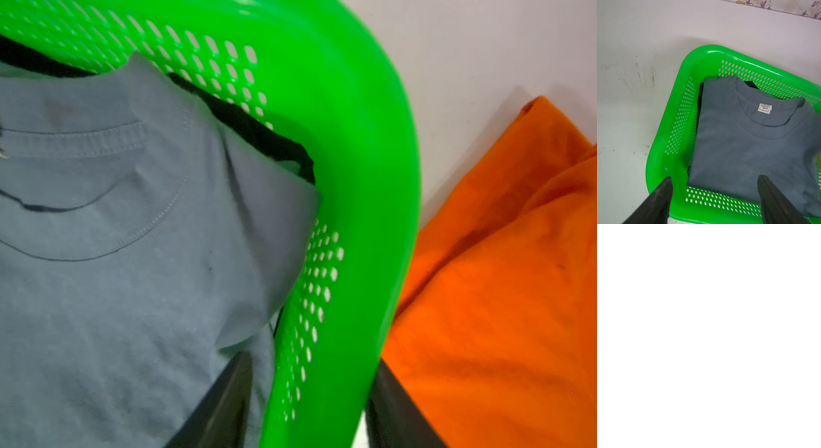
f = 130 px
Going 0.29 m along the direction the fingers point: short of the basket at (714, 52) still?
no
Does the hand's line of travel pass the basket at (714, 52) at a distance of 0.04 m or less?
no
